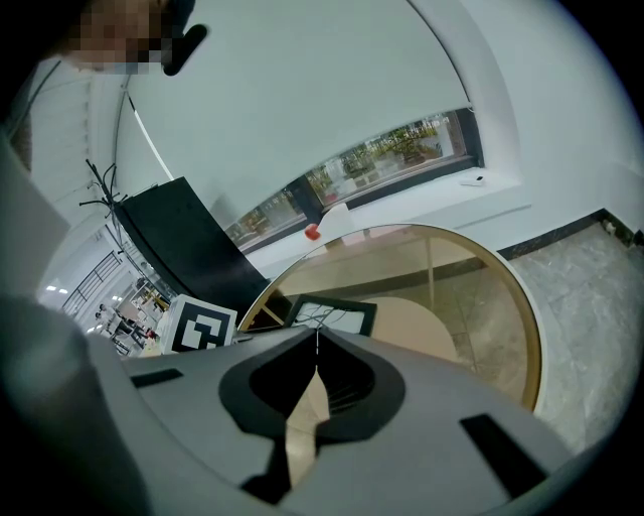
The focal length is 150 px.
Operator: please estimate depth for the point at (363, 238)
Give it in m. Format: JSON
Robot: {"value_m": 0.443}
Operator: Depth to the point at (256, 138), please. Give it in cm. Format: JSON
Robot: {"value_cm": 58.3}
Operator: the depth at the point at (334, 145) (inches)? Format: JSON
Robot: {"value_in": 21.6}
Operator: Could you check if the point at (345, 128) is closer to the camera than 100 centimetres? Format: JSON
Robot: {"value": true}
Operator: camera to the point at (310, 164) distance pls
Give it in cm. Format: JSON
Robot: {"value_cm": 62.2}
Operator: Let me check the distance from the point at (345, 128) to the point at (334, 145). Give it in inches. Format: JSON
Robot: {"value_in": 3.2}
